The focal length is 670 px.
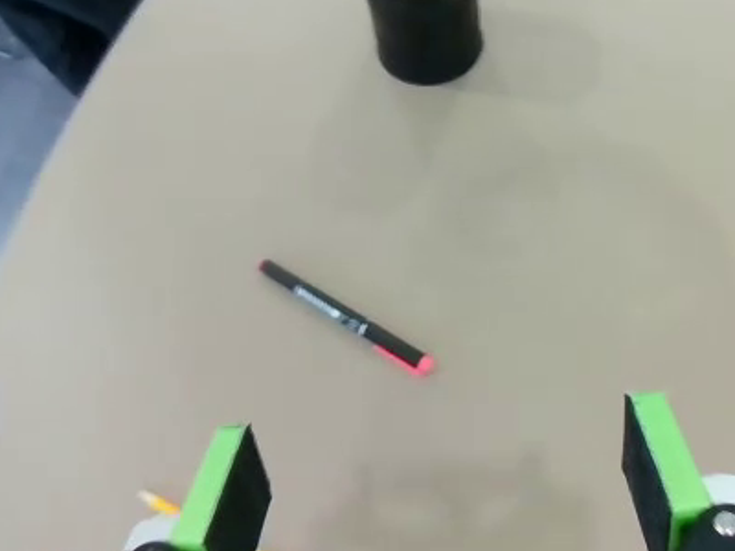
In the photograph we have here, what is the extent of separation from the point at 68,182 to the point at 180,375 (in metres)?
0.200

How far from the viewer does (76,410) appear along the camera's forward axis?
1.477 ft

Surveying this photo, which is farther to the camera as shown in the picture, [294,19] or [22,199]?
[22,199]

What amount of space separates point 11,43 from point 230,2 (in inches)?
72.35

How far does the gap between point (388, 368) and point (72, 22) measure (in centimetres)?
111.0

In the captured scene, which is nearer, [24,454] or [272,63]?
[24,454]

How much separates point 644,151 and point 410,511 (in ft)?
0.952

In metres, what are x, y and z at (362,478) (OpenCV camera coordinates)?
(-0.004, 0.126, 0.402)

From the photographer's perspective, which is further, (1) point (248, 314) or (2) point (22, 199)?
(2) point (22, 199)

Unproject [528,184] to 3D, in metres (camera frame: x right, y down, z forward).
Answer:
(0.109, -0.062, 0.443)

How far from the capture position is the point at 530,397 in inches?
15.69

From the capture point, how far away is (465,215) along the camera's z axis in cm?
44.4

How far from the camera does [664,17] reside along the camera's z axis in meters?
0.466

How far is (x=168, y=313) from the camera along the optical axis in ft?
1.512

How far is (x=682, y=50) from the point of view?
0.455 m

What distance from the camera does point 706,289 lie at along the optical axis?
397 millimetres

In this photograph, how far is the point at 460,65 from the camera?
466 mm
